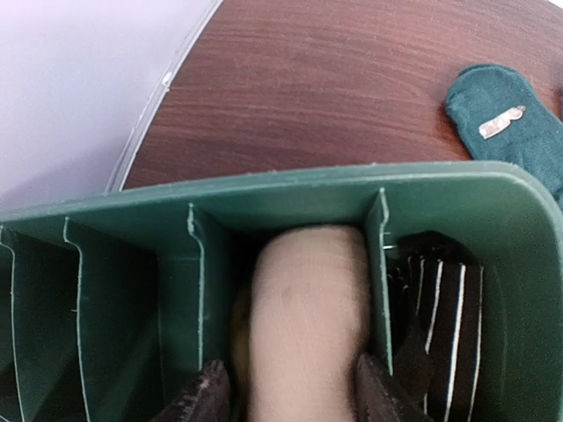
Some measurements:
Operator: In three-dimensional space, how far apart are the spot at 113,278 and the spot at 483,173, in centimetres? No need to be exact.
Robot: Roughly 16 centimetres.
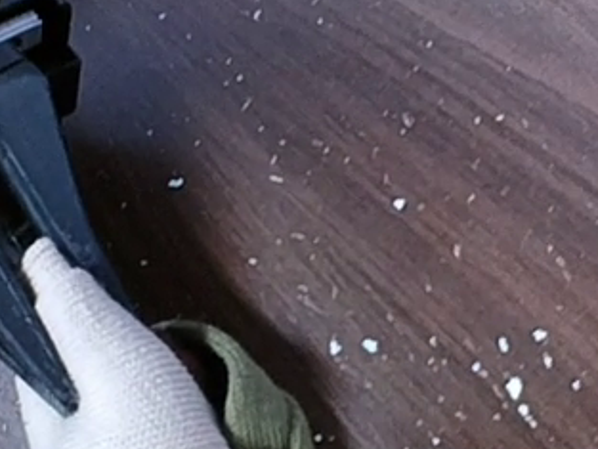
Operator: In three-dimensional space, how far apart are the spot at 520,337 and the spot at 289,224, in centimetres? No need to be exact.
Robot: Roughly 7 centimetres.
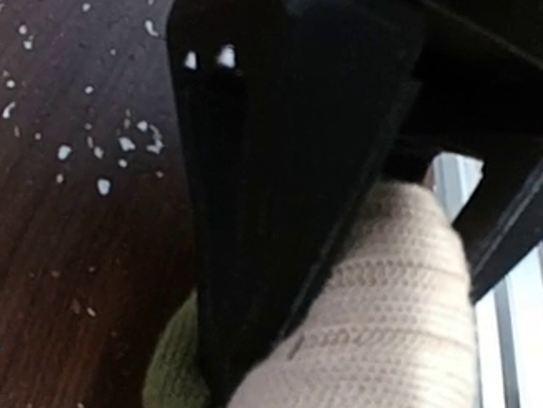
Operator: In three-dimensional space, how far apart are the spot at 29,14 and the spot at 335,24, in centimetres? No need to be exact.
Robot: Roughly 12 centimetres.
